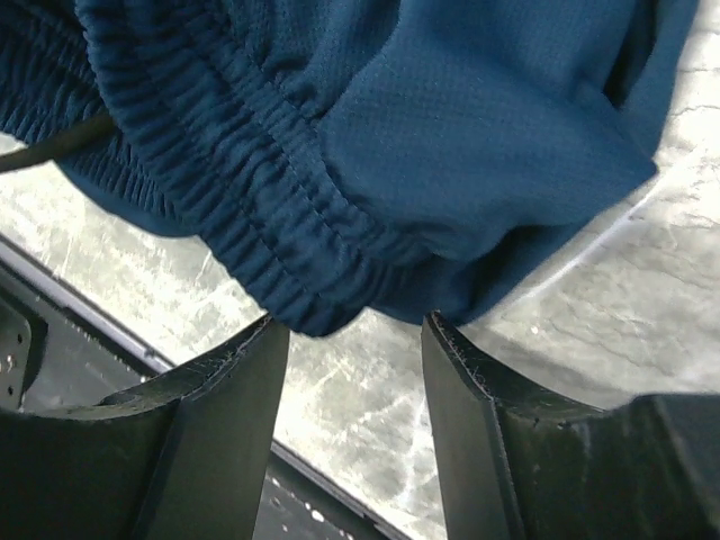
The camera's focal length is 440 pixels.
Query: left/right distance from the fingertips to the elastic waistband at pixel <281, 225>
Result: From here, 1.7 centimeters to the left.
